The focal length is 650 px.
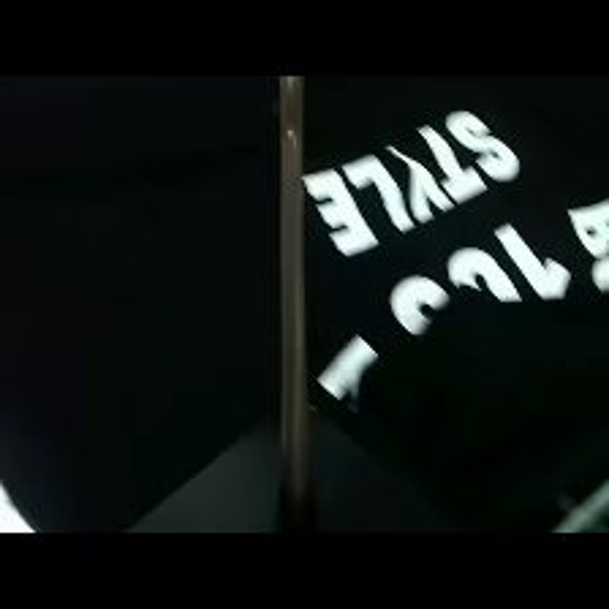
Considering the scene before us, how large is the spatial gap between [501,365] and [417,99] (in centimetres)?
26.9

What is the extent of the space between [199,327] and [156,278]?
5.2 cm

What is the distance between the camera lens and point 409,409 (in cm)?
49.1

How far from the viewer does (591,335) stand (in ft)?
1.81

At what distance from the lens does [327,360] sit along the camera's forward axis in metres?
0.51

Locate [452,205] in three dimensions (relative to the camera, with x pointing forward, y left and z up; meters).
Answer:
(0.580, -0.149, 0.097)

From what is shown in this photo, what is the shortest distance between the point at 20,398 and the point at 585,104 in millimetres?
588

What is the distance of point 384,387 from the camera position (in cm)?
49.7

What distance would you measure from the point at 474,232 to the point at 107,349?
325 millimetres

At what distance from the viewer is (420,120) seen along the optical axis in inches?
24.08

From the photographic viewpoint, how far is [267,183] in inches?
21.87

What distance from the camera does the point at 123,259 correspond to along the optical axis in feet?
1.67

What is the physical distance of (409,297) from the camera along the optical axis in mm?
535

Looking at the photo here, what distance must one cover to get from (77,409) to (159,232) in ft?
0.50

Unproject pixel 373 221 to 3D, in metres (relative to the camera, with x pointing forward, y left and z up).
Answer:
(0.563, -0.077, 0.080)

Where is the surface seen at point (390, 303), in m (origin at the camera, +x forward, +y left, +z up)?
(0.531, -0.086, 0.010)

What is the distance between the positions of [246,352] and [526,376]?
224mm

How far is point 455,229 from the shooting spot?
57.0cm
